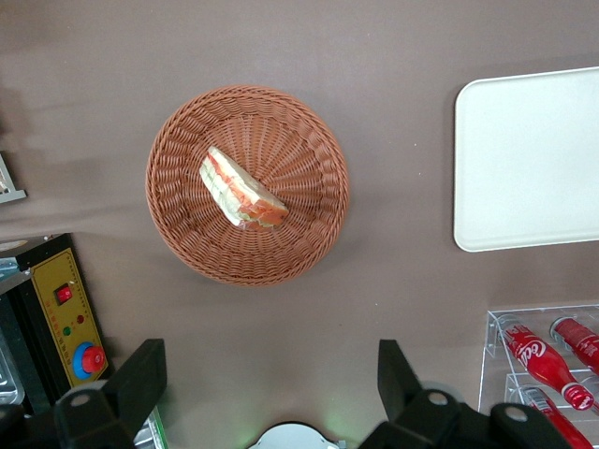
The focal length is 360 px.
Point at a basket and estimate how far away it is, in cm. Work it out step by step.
Location: (179, 215)
Endpoints: (145, 186), (348, 186)
Size in the image = 348 - 145 = 203 px
Real size ≈ 29.1 cm
Distance = focal length · real size / size in the image = 360 · 29.1 / 203 = 51.6 cm
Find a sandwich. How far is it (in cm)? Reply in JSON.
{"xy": [241, 190], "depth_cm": 46.6}
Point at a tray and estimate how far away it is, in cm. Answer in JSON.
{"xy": [529, 159], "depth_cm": 55.6}
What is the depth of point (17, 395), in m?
0.507
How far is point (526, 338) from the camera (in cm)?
56.7
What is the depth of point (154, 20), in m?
0.510
